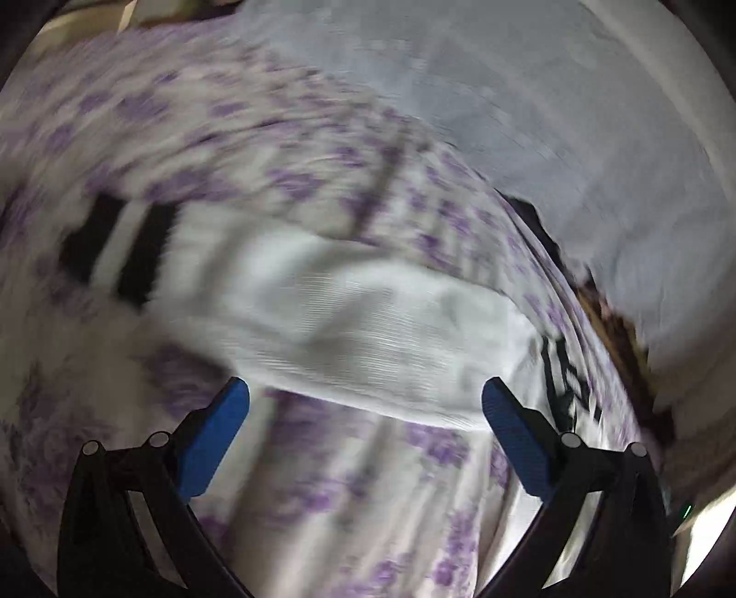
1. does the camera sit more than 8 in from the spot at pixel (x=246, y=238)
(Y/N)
N
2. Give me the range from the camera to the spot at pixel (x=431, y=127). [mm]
546 mm from the camera.
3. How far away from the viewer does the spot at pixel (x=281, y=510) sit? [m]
0.089 m.
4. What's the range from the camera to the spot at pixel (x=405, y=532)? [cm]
Approximately 10.8 cm.
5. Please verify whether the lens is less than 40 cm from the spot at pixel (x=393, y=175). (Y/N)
Y
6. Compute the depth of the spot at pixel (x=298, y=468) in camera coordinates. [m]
0.104 m or so.
